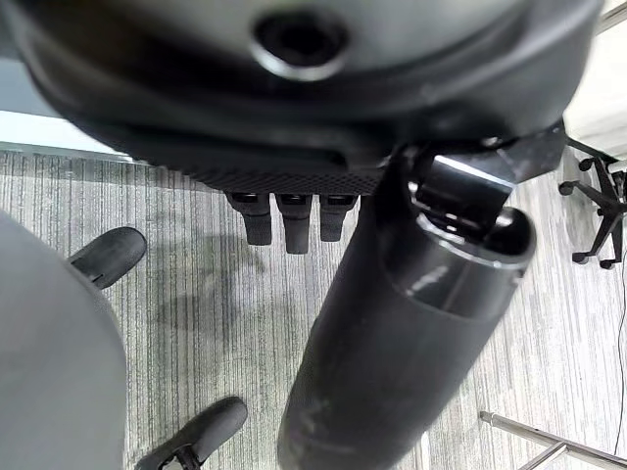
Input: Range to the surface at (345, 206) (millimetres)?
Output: The camera is 118 mm from the surface at (345, 206).
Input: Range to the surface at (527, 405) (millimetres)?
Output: The camera is 1017 mm from the surface at (527, 405).
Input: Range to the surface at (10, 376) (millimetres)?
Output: The camera is 137 mm from the surface at (10, 376).
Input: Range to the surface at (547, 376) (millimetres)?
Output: The camera is 1098 mm from the surface at (547, 376).
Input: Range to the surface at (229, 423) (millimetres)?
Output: The camera is 529 mm from the surface at (229, 423).
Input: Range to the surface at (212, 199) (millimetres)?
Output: The camera is 594 mm from the surface at (212, 199).
